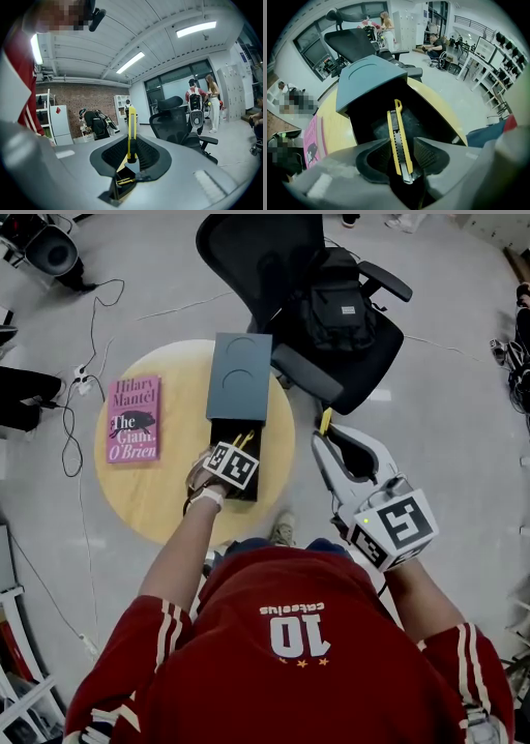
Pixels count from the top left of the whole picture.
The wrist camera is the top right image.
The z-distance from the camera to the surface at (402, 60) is 67.9 inches.
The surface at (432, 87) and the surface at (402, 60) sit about 53.6 inches from each other.
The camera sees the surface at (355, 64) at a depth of 6.8 inches.
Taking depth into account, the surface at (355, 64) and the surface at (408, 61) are 79.5 inches apart.
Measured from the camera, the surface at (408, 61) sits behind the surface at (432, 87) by 22.5 inches.
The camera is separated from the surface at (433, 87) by 43.8 inches.
